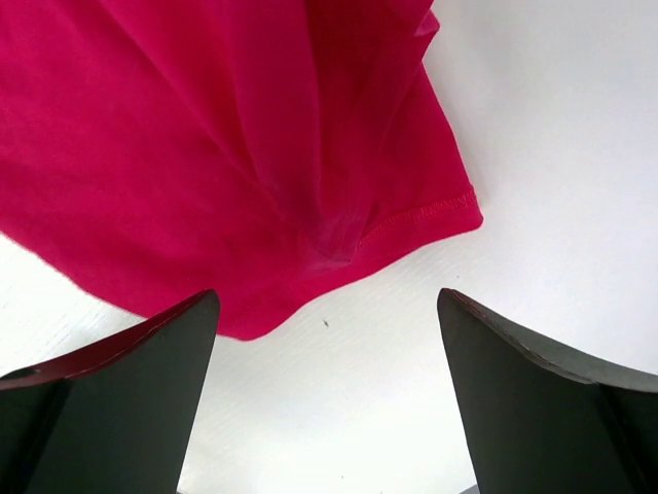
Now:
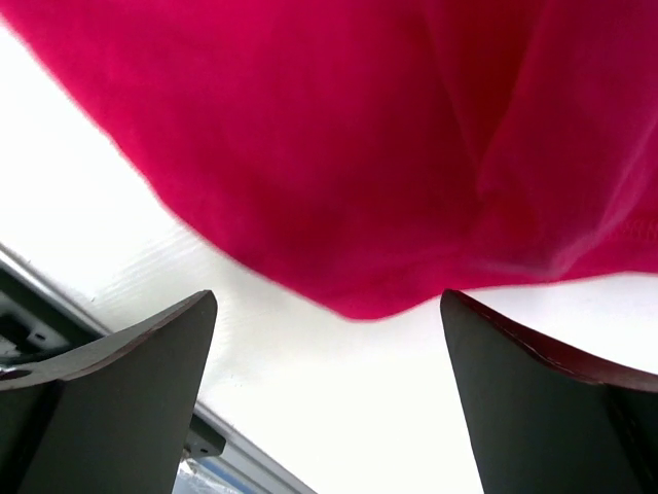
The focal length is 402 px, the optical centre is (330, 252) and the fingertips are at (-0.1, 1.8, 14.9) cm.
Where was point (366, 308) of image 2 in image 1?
[255, 326]
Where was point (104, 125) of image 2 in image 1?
[30, 246]
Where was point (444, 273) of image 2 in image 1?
[300, 283]
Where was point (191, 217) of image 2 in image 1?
[105, 293]
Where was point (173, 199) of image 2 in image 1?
[89, 284]
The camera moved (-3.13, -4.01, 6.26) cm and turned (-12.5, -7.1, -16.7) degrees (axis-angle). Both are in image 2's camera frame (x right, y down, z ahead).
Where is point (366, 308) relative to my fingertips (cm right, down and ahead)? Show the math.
Match in image 1: (255, 326)
Lens distortion: small
Corrected for the turn = (255, 326) rotated by (12.5, 7.1, 16.7) degrees = (301, 221)
Parallax in y = 221 − 308 = -87 px
Pixels from centre = 221 − 252 = -31 px
Depth = (focal length × move down − pixels from centre × move ahead) ÷ parallax = (402 × (-4.01) − (-31) × 6.26) ÷ (-87) = (-1612.02 − (-194.06)) ÷ (-87) = -1417.96 ÷ (-87) = 16.3 cm
Right of the camera = (x − centre x) × depth ÷ focal length = (366 − 330) × 16.3 ÷ 402 = 1.5 cm
Down from the camera = (y − centre y) × depth ÷ focal length = (308 − 252) × 16.3 ÷ 402 = 2.3 cm
From the fingertips = (right, down, depth) − fingertips = (1.5, 2.3, 16.3) − (-0.1, 1.8, 14.9) = (1.6, 0.5, 1.4) cm
Between the fingers? maybe
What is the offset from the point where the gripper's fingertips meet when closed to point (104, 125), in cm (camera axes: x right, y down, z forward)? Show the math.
Match in image 1: (30, 246)
Lens distortion: small
Corrected for the turn = (30, 246) rotated by (12.5, 7.1, 16.7) degrees = (115, 84)
Parallax in y = 84 − 125 = -41 px
Pixels from centre = 84 − 252 = -168 px
Depth = (focal length × move down − pixels from centre × move ahead) ÷ parallax = (402 × (-4.01) − (-168) × 6.26) ÷ (-41) = (-1612.02 − (-1051.68)) ÷ (-41) = -560.34 ÷ (-41) = 13.7 cm
Right of the camera = (x − centre x) × depth ÷ focal length = (104 − 330) × 13.7 ÷ 402 = -7.7 cm
Down from the camera = (y − centre y) × depth ÷ focal length = (125 − 252) × 13.7 ÷ 402 = -4.3 cm
From the fingertips = (right, down, depth) − fingertips = (-7.7, -4.3, 13.7) − (-0.1, 1.8, 14.9) = (-7.6, -6.1, -1.2) cm
Between the fingers? no
